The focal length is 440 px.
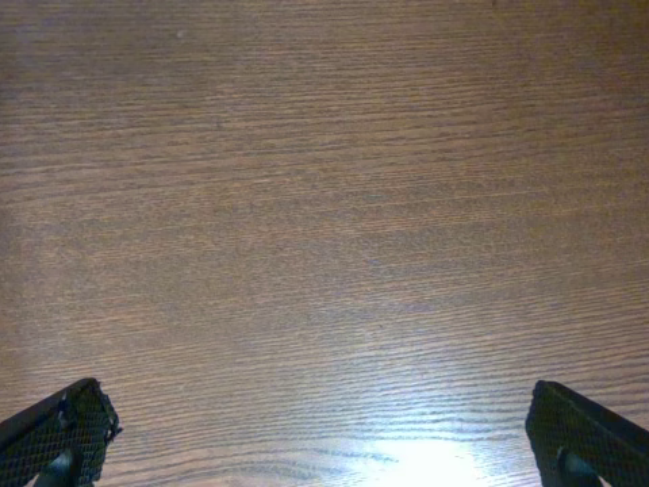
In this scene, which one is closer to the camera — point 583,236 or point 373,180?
point 373,180

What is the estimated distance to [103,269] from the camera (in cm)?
22.9

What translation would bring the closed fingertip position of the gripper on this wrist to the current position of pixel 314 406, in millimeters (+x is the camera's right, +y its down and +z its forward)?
(-4, 58, 153)

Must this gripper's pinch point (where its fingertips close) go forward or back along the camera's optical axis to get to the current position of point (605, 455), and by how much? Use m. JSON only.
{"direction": "back", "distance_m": 0.023}

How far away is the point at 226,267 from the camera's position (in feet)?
0.787

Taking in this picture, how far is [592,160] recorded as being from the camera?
11.00 inches

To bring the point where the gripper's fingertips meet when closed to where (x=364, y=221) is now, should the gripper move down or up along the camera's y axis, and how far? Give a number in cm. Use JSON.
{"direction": "up", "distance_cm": 4.7}

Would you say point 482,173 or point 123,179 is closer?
point 123,179

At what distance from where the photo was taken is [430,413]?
0.853 ft

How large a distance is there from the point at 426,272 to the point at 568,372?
0.372 feet

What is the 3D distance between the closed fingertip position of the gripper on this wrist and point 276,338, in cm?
15.3

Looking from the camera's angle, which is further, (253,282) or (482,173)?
(482,173)

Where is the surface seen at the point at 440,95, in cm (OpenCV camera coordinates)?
(6.9, -8.8, 26.2)

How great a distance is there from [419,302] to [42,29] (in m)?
0.254

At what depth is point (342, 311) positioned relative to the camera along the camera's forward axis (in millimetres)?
251

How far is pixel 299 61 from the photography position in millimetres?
248

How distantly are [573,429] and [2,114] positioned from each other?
0.897ft

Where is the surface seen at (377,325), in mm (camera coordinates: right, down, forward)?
(31, 47, 255)

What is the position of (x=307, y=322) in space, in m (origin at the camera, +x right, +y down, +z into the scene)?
(-0.010, 0.045, 0.248)

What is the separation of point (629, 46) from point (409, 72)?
0.499ft

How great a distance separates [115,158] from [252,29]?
104 mm

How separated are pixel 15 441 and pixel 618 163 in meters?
0.331

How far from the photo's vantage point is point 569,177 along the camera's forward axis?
0.277m

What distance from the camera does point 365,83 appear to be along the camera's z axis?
25.4cm

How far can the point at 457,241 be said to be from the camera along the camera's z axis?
263 mm
